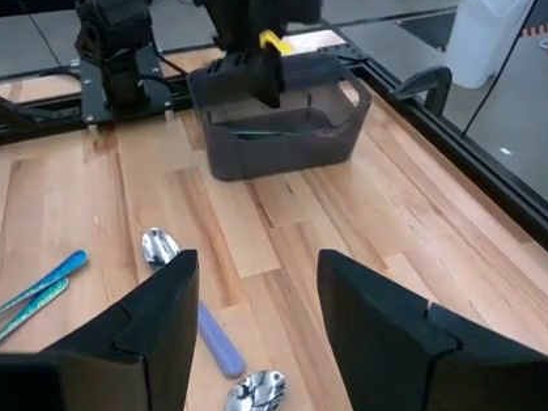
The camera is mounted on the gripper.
Input: Estimate the straight-line distance from the gripper tips to the silver spoon near 255,398. I need it in cm. A rough figure will do. Write numbers in words.
Output: Twenty-three centimetres.
Input: Are my finger tips less than 40 centimetres off from the lavender handle near 229,359? Reply YES or NO.
Output: YES.
